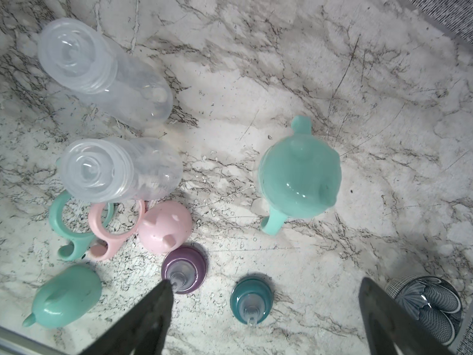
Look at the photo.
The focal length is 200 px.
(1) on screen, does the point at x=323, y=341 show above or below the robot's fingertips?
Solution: Below.
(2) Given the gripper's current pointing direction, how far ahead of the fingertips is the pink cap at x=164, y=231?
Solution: 14.6 cm.
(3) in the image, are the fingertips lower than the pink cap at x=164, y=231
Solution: Yes.
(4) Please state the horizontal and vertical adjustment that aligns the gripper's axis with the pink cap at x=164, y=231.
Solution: Left by 13.7 cm, down by 9.2 cm.
